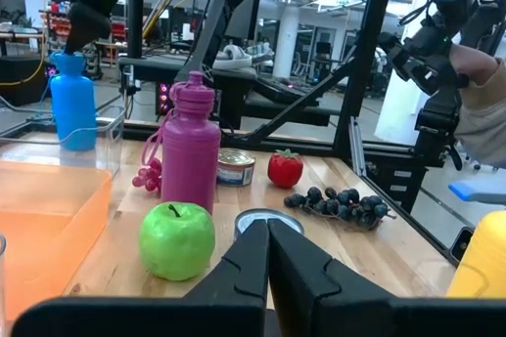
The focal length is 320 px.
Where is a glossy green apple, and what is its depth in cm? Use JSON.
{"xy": [175, 240], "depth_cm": 29.8}
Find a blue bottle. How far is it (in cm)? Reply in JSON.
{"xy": [71, 85], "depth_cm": 51.4}
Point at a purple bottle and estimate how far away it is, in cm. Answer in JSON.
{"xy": [191, 134], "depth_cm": 38.2}
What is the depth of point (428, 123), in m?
0.81
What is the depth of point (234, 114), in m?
1.12
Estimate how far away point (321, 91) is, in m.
0.77
